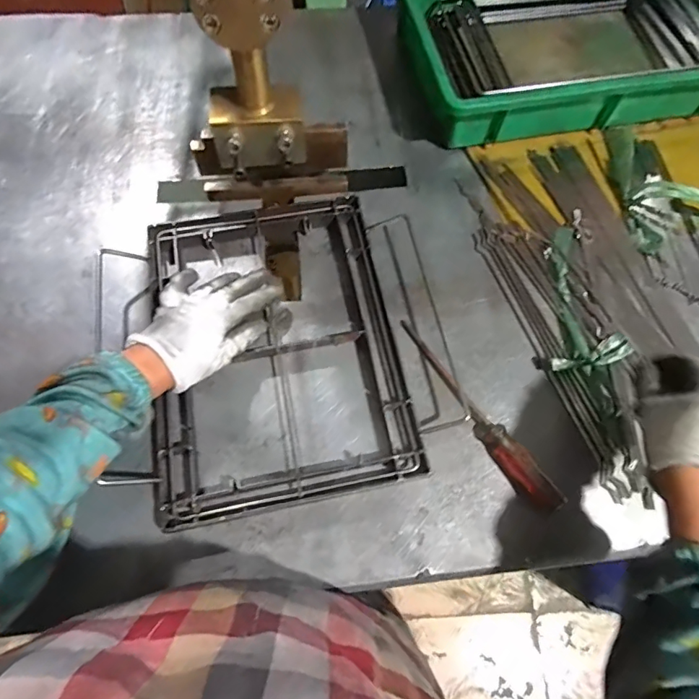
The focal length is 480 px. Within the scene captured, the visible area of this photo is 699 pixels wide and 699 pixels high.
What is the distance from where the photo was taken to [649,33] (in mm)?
705

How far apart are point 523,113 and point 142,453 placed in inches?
22.12

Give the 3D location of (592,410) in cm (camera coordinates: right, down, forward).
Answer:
(23.8, 6.0, 46.7)

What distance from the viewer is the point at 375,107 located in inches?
25.07

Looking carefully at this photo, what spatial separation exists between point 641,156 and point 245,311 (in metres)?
0.538

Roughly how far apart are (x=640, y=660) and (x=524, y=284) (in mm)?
348

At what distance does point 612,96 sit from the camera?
56.6cm

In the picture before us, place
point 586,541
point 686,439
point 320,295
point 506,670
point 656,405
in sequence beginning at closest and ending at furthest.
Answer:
point 686,439 → point 656,405 → point 586,541 → point 320,295 → point 506,670

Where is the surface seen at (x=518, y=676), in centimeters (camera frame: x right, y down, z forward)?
(39.5, 76.1, 110.9)

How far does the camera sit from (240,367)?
18.98 inches

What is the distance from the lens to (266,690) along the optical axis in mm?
213

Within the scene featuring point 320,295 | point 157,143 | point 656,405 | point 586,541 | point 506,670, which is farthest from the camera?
point 506,670

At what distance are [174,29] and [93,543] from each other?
69.8cm

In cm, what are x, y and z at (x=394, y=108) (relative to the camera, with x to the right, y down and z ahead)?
(6.0, -32.2, 63.7)

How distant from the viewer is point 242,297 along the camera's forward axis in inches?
18.78

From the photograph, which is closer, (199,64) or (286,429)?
(286,429)

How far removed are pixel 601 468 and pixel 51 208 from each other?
658 millimetres

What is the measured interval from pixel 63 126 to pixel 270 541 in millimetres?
579

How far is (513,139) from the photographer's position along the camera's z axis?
0.603m

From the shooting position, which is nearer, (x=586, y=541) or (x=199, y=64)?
(x=586, y=541)

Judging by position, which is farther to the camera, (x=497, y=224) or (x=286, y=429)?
(x=497, y=224)

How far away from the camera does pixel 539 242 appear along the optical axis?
544mm

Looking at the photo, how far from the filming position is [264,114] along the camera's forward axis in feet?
1.543
